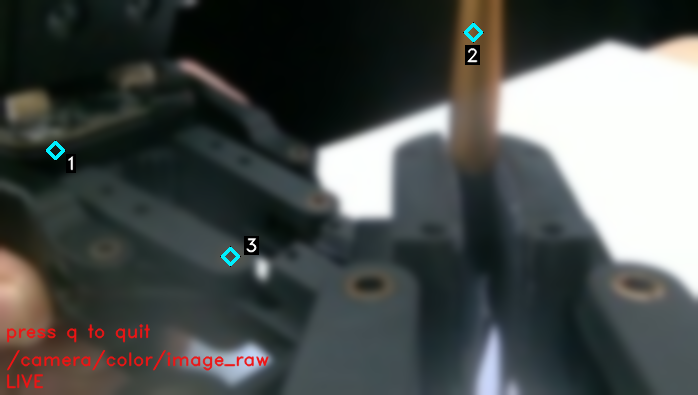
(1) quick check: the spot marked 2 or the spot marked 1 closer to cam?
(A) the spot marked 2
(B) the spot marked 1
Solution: (A) the spot marked 2
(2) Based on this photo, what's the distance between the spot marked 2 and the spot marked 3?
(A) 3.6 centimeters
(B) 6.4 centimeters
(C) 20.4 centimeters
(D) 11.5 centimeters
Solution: (B) 6.4 centimeters
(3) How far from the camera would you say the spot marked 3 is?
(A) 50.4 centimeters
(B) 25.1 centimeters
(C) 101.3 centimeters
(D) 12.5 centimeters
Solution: (D) 12.5 centimeters
